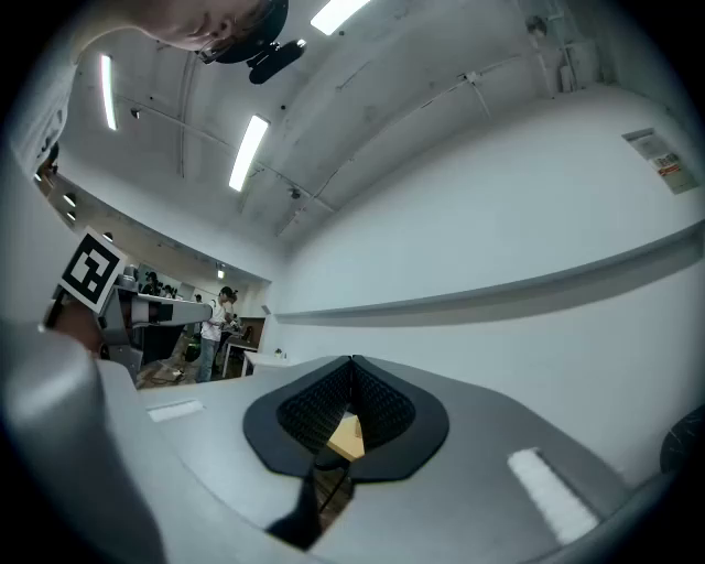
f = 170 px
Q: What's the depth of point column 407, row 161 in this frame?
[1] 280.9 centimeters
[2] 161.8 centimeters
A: 2
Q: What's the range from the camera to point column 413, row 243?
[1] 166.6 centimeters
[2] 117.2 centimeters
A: 2
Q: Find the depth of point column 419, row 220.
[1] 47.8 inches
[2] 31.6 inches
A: 1
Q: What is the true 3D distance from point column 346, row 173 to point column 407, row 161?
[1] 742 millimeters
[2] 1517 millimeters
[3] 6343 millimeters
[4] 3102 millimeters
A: 1
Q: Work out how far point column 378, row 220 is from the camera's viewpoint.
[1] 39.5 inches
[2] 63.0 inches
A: 2
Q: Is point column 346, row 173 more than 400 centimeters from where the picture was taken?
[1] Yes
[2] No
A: 2
